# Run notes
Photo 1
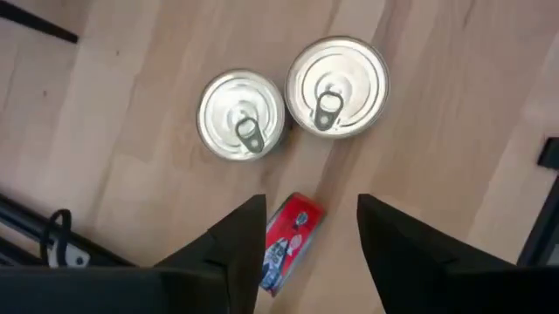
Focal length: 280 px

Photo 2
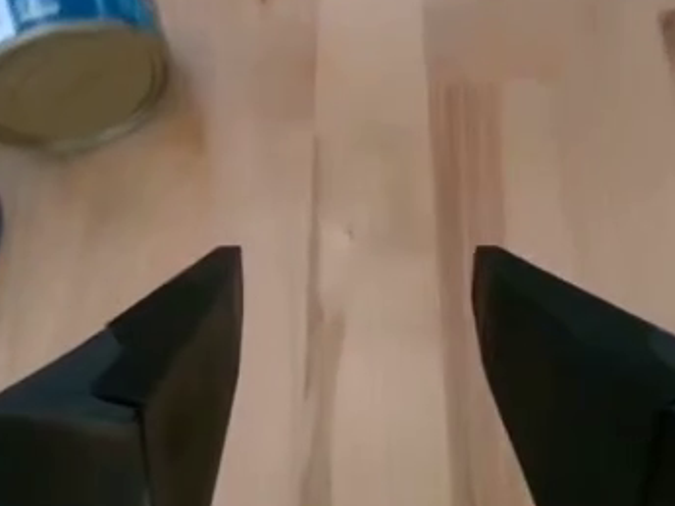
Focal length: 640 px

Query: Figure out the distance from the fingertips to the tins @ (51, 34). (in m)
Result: 0.150 meters
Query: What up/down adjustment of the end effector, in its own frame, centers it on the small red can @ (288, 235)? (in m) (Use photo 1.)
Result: 0.067 meters down
